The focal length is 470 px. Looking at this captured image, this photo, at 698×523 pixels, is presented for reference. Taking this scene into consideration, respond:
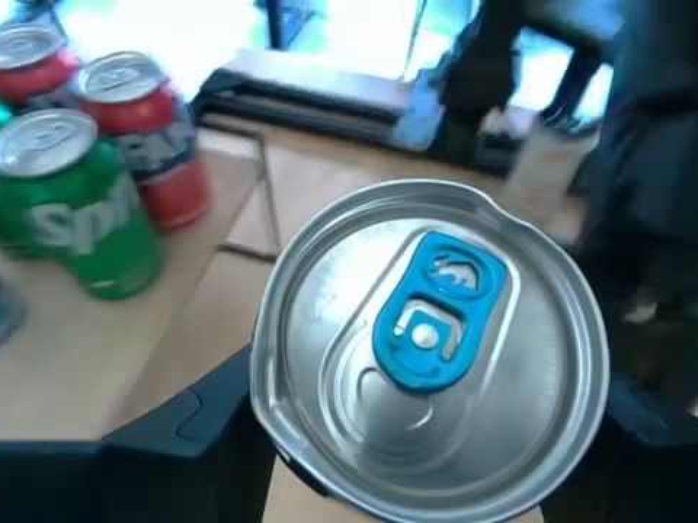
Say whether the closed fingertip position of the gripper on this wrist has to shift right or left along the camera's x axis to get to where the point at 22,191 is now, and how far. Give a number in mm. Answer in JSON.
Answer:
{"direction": "left", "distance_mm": 180}

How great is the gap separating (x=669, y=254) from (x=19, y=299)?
386 millimetres

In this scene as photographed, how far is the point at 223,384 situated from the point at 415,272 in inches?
1.41

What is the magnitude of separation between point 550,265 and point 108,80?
0.986ft

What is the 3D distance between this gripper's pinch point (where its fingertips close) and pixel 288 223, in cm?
47.8

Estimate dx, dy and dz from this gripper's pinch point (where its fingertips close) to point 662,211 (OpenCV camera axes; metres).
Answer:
(0.097, -0.037, 0.048)

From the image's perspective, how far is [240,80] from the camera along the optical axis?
28.24 inches

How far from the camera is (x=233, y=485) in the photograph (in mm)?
69

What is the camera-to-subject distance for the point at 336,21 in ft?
8.49

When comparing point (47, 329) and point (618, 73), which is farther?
point (47, 329)

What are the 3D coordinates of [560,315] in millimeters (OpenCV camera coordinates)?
(34, 9, 76)

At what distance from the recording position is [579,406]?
70mm

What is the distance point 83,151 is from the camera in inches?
9.91

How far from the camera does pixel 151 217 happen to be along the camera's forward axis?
0.34 meters

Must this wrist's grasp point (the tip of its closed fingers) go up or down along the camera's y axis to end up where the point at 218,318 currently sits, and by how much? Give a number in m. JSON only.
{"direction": "down", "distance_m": 0.041}

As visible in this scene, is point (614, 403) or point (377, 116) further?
point (377, 116)

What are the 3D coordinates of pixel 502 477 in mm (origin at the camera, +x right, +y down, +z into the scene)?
(22, 31, 67)

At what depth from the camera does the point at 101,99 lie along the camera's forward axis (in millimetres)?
276

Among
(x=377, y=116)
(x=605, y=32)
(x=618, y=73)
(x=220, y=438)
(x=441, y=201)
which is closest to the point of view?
(x=220, y=438)

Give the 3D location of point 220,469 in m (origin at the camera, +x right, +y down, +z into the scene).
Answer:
(-0.018, 0.028, 0.063)

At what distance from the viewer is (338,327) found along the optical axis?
0.246 ft

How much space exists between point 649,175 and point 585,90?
361 millimetres

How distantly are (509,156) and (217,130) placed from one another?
0.41 meters

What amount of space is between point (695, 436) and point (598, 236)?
0.462 feet

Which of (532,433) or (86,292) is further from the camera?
(86,292)

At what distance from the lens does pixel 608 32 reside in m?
0.44

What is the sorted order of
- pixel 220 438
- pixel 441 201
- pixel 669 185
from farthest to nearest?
pixel 669 185 > pixel 441 201 > pixel 220 438
